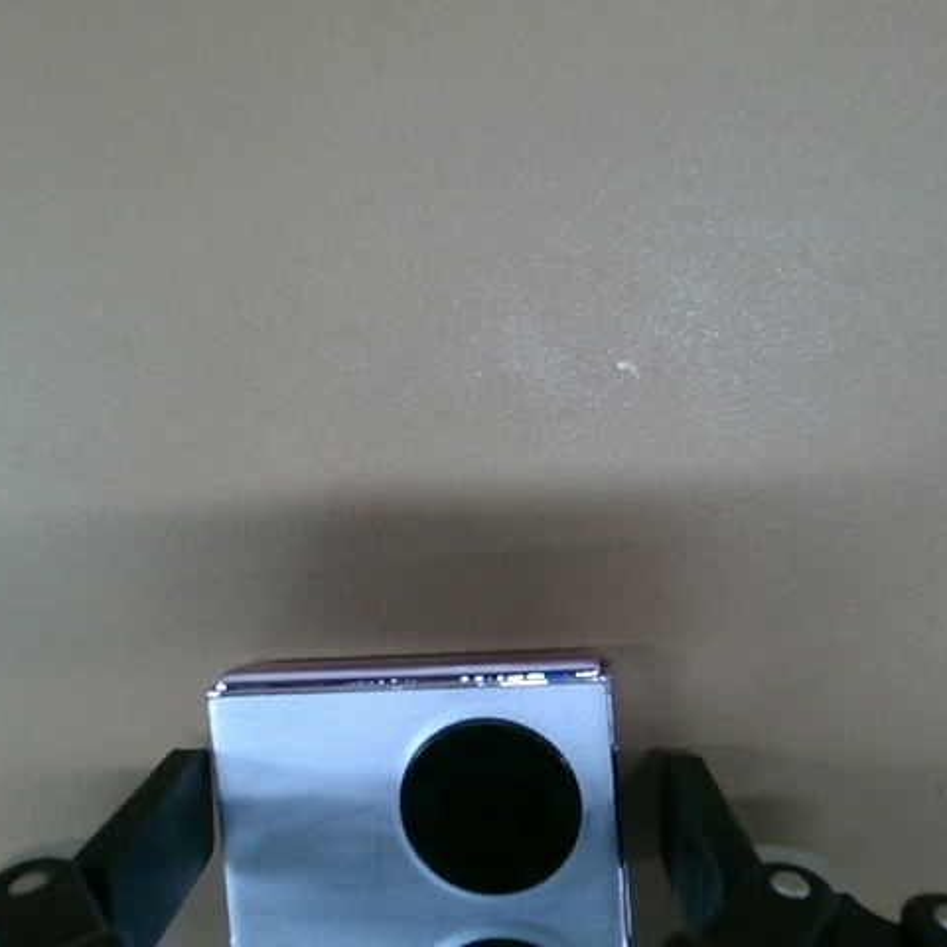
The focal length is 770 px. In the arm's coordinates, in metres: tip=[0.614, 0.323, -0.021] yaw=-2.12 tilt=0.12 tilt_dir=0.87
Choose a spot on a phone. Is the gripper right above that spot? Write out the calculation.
Phone: pixel (312, 800)
Where the gripper would land: (439, 771)
Gap right in the picture ≈ -0.018 m
Gap up in the picture ≈ 0.008 m (measured in the arm's xy plane; from this camera angle, the point appears below the landing spot)
Picture right, in the arm's axes = (cos(yaw), sin(yaw)) = (cos(-2.12), sin(-2.12)) = (-0.522, -0.853)
Picture up, in the arm's axes = (-sin(yaw), cos(yaw)) = (0.853, -0.522)
Move = gap right × picture right + gap up × picture up = -0.018 × (-0.522, -0.853) + 0.008 × (0.853, -0.522) = (0.016, 0.011) m
Target = tip + move = (0.614, 0.323) + (0.016, 0.011) = (0.630, 0.334) m
Distance to move = √(0.016² + 0.011²) = 0.019 m
Lined up (within 0.02 m)? 0.019 < 0.02, so yes
